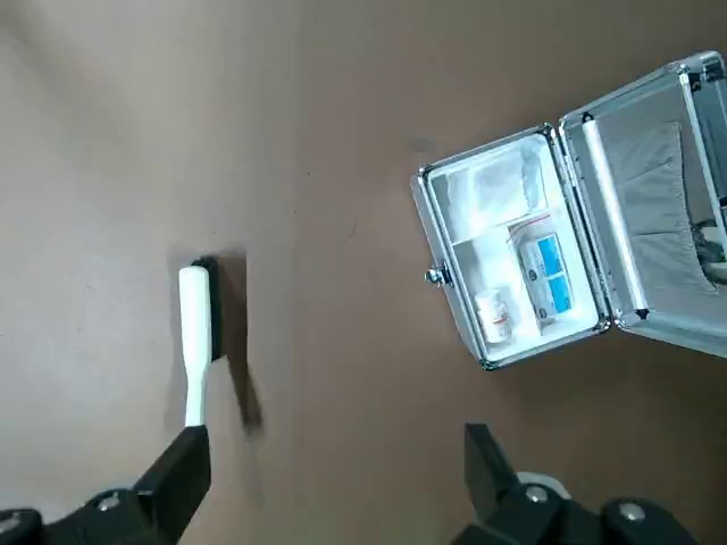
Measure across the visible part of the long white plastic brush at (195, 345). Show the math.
Real span ≈ 4.0 cm
Opposite edges: (183, 346), (211, 344)
Span in pixels = √((211 - 183)² + (346 - 344)²) = 28 px
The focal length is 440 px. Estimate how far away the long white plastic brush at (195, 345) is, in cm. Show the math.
Distance = focal length × real span / span in pixels = 440 × 4.0 / 28 = 62.9 cm
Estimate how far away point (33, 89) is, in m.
0.590
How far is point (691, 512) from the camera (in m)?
0.664
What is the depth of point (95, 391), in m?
0.641
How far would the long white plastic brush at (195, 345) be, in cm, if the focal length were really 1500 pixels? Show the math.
Distance = focal length × real span / span in pixels = 1500 × 4.0 / 28 = 214.3 cm
